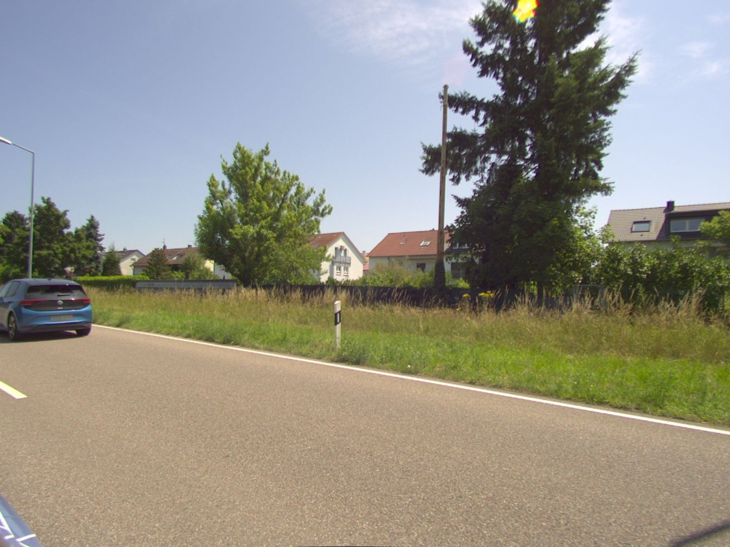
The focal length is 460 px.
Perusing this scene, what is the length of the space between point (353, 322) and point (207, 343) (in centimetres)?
427

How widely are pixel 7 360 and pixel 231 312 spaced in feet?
30.3

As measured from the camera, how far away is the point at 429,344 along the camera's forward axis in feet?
32.9

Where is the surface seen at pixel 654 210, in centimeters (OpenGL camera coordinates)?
(2862, 607, -4603)

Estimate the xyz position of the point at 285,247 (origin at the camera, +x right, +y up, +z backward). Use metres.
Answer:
(-5.19, 1.66, -29.45)

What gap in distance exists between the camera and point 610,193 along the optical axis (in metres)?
19.7

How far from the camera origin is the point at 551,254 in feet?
58.2

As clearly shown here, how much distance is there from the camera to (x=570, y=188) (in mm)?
18881

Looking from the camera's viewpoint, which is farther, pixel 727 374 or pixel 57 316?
pixel 57 316

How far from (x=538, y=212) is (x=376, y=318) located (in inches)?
341

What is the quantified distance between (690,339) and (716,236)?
105 ft

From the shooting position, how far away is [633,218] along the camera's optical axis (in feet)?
150

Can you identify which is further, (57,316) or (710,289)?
(710,289)

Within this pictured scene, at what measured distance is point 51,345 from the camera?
1036cm

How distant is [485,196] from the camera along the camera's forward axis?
20.8 meters

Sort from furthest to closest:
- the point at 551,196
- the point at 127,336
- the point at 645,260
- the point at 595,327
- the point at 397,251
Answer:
the point at 397,251
the point at 551,196
the point at 645,260
the point at 127,336
the point at 595,327

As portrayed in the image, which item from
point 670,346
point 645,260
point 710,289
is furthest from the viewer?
point 645,260

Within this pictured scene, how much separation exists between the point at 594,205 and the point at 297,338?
44.5 feet

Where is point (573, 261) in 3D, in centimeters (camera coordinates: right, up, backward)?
(803, 44, -1782)

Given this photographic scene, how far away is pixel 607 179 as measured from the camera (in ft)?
65.8

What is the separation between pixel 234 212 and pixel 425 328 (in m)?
25.9

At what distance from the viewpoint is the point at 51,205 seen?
46.0 m

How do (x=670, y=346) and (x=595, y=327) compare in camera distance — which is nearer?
(x=670, y=346)
